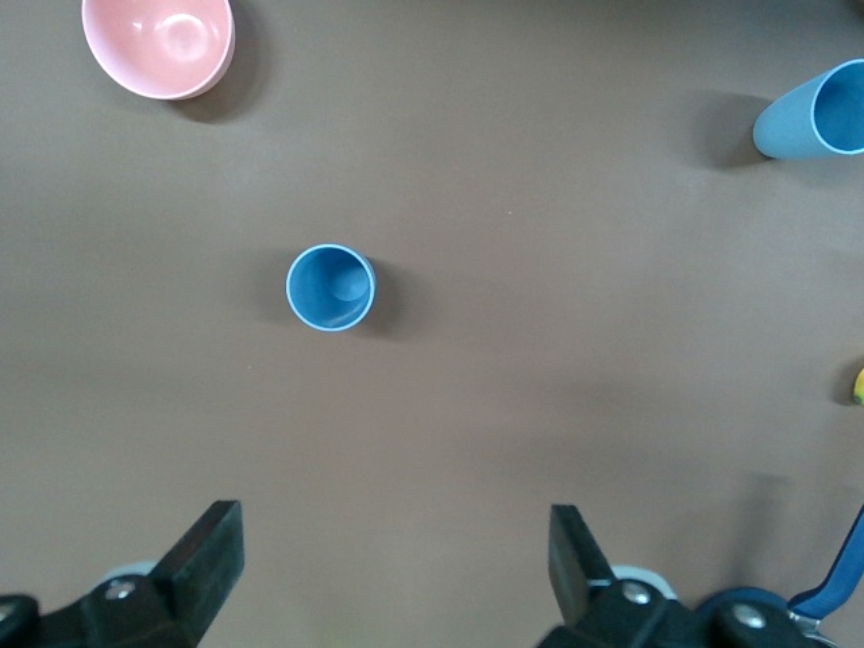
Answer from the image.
The gripper is lined up with the cup near 331,277 once it moves 0.10 meters left and 0.07 meters up.
To be level with the cup near 331,277, the gripper must still advance 0.42 meters.
